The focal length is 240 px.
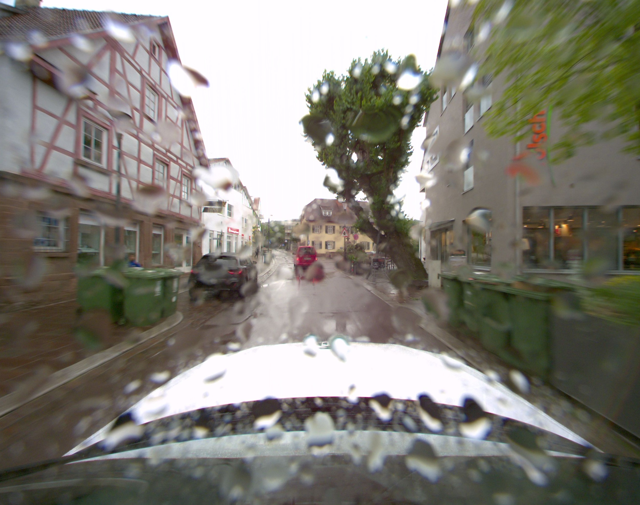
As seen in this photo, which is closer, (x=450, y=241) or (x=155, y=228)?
(x=155, y=228)

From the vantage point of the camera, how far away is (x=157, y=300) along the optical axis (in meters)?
5.05

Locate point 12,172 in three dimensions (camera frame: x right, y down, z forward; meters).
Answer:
(-7.06, -1.74, 5.41)

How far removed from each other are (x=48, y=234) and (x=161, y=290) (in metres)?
3.95

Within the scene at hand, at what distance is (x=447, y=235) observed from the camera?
682 inches

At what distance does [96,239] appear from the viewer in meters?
7.81

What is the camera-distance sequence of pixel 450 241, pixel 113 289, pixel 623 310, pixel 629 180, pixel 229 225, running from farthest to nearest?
pixel 229 225
pixel 450 241
pixel 629 180
pixel 113 289
pixel 623 310

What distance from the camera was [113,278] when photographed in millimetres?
4830

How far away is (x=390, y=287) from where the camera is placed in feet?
31.0

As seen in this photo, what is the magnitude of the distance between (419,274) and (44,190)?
12.7 m

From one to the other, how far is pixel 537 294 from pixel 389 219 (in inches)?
309

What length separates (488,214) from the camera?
10379 mm

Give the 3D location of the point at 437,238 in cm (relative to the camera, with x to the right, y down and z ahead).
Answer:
(819, -90, 1730)

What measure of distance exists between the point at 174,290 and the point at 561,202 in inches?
497

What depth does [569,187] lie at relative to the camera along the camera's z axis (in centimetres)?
855

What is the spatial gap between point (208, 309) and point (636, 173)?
15.0m

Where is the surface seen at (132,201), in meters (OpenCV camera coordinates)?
(-7.08, -1.81, 8.84)

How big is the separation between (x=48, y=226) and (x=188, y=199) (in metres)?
6.77

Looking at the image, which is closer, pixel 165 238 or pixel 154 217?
pixel 154 217

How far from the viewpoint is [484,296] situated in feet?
11.6

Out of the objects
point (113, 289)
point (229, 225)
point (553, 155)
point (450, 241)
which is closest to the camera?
point (553, 155)

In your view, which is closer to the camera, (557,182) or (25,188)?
(25,188)

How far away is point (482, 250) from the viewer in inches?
510
